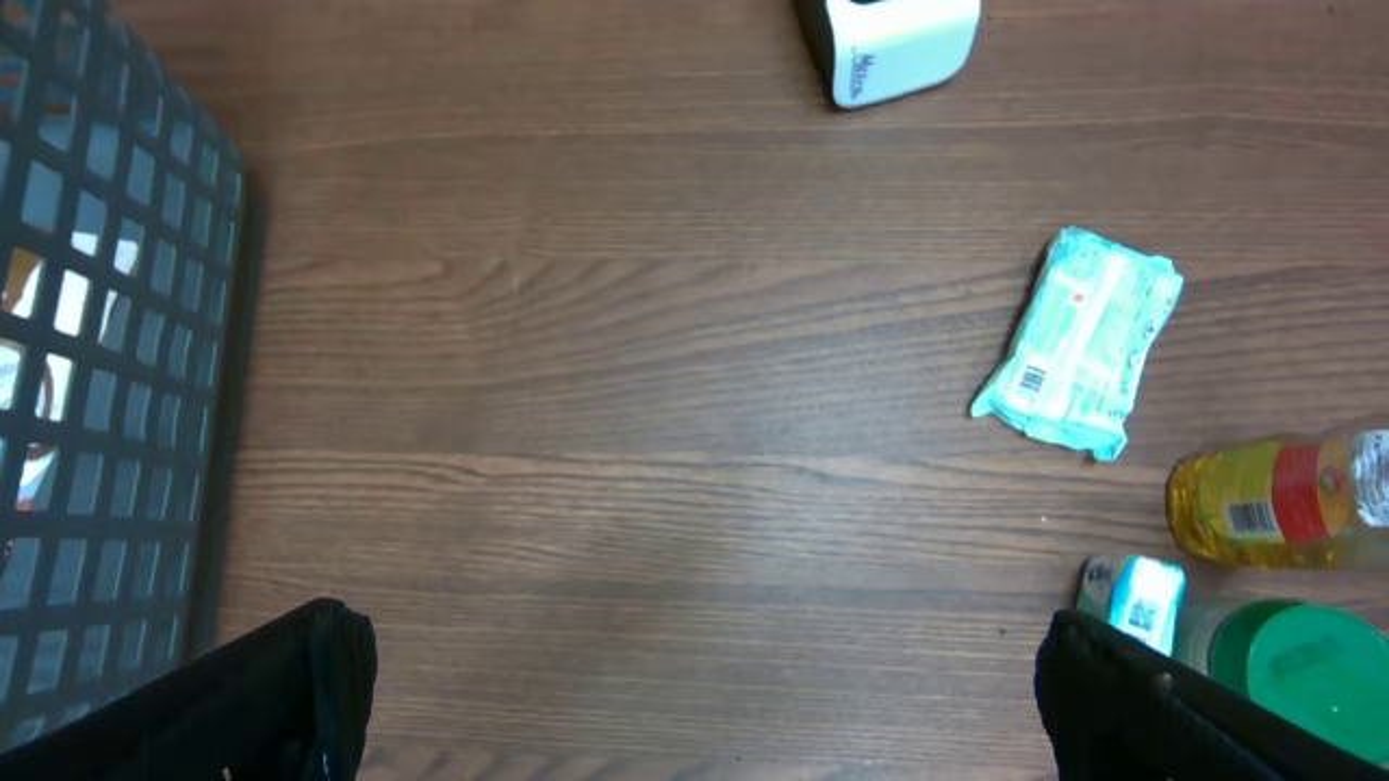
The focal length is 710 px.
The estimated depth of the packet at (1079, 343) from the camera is 0.39 metres.
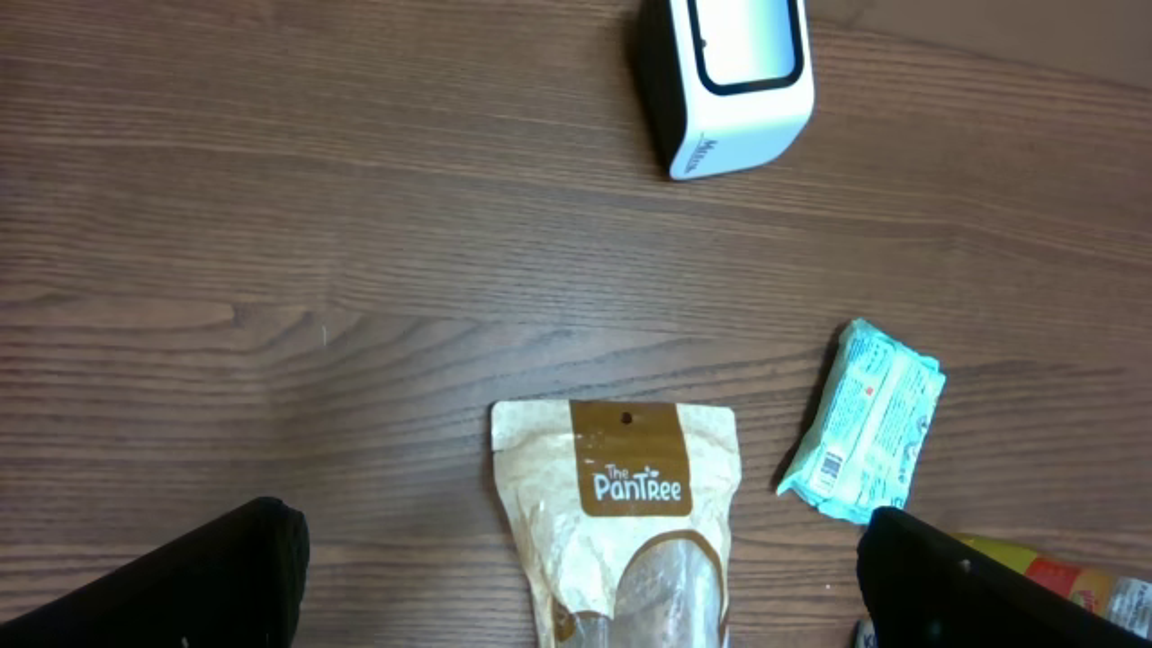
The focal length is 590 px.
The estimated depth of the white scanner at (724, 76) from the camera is 0.33 metres.
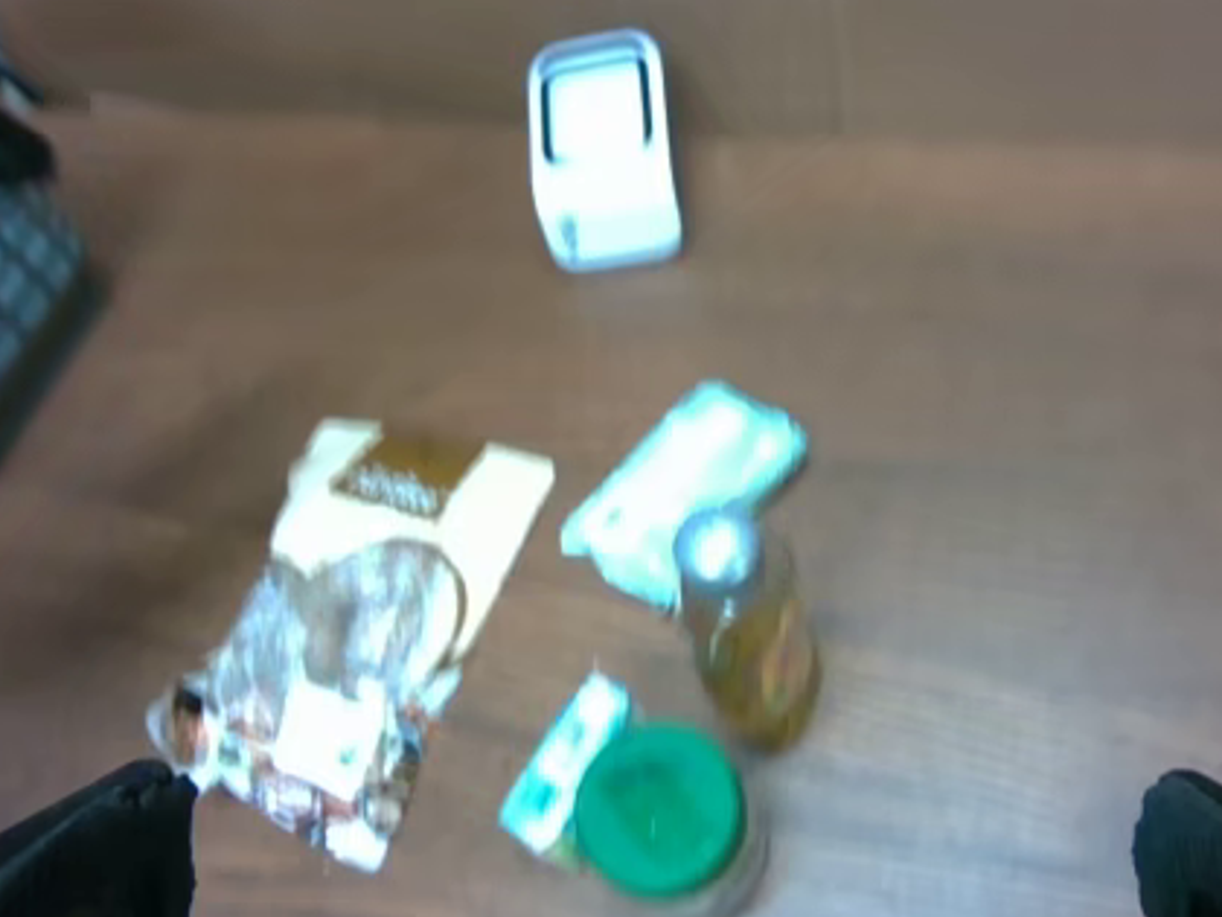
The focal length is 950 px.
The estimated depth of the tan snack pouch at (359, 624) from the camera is 0.50 metres.
